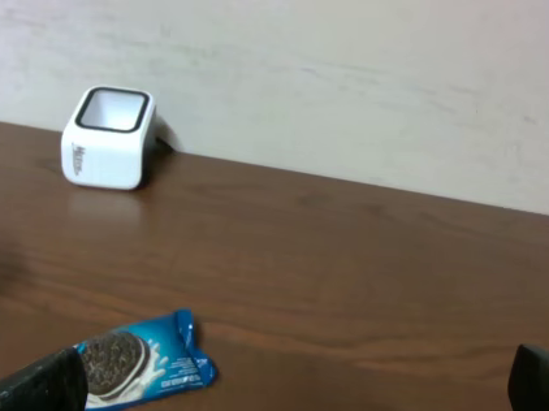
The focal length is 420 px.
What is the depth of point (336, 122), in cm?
57.6
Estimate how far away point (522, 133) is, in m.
0.57
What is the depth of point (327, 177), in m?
0.61
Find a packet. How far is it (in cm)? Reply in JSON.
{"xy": [143, 359], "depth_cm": 25.5}
